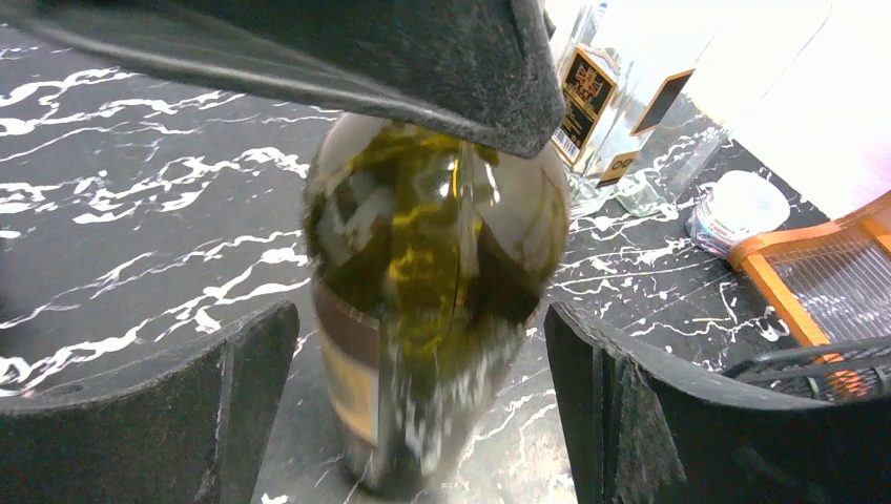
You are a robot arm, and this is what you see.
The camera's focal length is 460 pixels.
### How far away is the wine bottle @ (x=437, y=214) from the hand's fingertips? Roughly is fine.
I estimate 0.06m.

